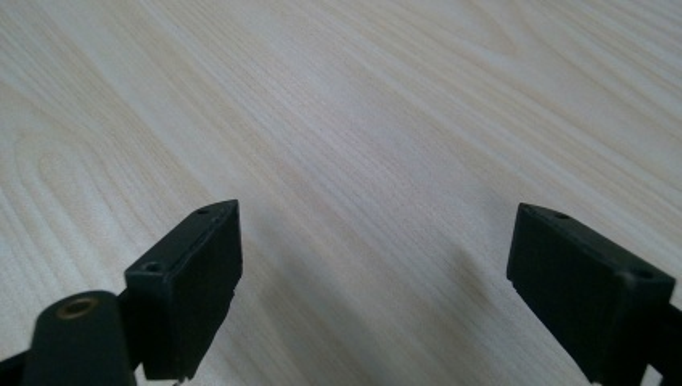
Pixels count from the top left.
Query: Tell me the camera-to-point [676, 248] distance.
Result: 12.2 centimeters
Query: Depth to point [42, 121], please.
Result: 13.3 centimeters
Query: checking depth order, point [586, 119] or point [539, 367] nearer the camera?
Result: Point [539, 367]
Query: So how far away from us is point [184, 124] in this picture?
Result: 13.4 centimeters
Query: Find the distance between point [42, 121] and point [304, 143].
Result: 10.1 centimeters
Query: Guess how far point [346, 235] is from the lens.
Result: 12.1 centimeters
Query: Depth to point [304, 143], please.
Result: 13.2 centimeters
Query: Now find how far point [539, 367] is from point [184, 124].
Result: 14.9 centimeters
